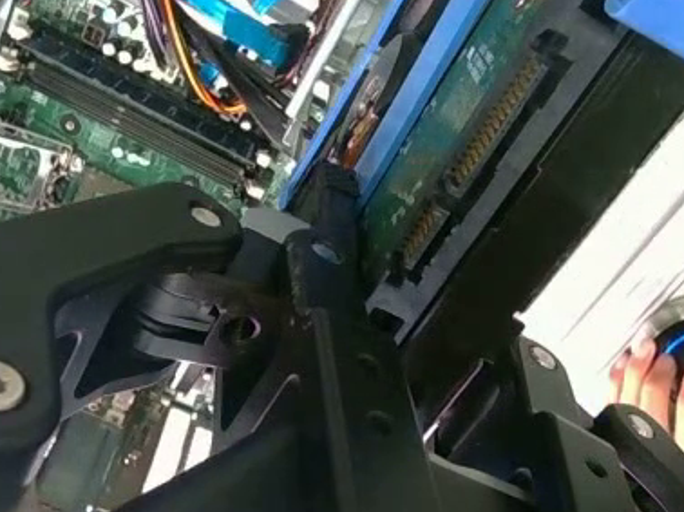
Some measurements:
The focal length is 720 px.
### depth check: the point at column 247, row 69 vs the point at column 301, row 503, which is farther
The point at column 247, row 69

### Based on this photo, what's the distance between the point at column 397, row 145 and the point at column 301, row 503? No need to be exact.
~85 millimeters

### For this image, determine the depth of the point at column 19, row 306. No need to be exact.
~76 millimeters

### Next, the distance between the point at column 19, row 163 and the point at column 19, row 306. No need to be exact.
~389 millimeters

